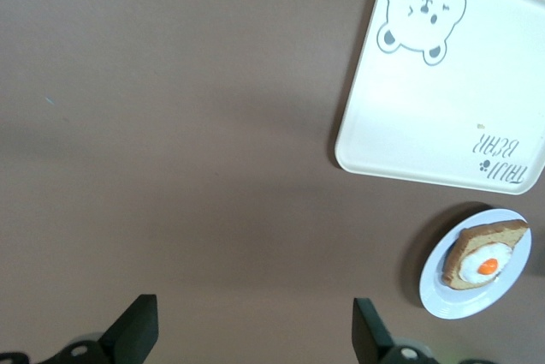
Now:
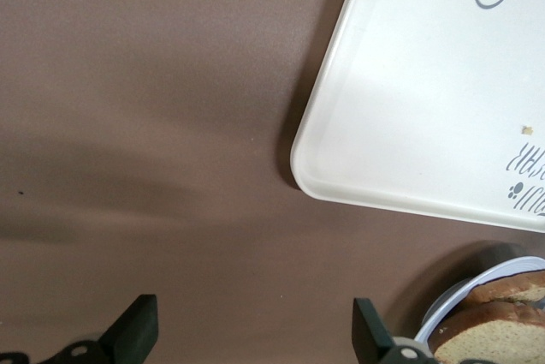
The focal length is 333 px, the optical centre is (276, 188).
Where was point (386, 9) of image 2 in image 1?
[377, 74]
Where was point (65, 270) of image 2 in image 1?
[230, 212]
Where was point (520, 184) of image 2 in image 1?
[487, 161]
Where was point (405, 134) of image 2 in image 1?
[398, 134]
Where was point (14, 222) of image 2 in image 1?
[213, 186]
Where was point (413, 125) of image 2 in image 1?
[402, 129]
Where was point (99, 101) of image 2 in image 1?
[250, 130]
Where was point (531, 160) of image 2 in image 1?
[491, 145]
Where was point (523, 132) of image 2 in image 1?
[478, 127]
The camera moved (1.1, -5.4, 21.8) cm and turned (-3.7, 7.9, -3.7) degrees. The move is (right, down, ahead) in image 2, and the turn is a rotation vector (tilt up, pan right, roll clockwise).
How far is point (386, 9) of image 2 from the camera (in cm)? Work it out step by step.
In image 1: (377, 74)
Lens distortion: small
Without the rotation = (377, 74) rotated by (3.7, -7.9, 3.7) degrees = (338, 59)
Disparity in y = 59 − 9 = 50 px
Pixels from centre = 59 − 188 = -129 px
Depth = (focal length × move down − pixels from centre × move ahead) ÷ disparity = (333 × (-5.4) − (-129) × 21.8) ÷ 50 = (-1798.2 − (-2812.2)) ÷ 50 = 1014 ÷ 50 = 20.3 cm
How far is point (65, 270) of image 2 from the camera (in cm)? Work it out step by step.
In image 1: (230, 212)
Lens distortion: small
Without the rotation = (230, 212) rotated by (3.7, -7.9, 3.7) degrees = (181, 186)
Disparity in x = 181 − 65 = 116 px
Pixels from centre = 181 − 276 = -95 px
Depth = (focal length × move right − pixels from centre × move ahead) ÷ disparity = (333 × 1.1 − (-95) × 21.8) ÷ 116 = (366.3 − (-2071)) ÷ 116 = 2437.3 ÷ 116 = 21.0 cm
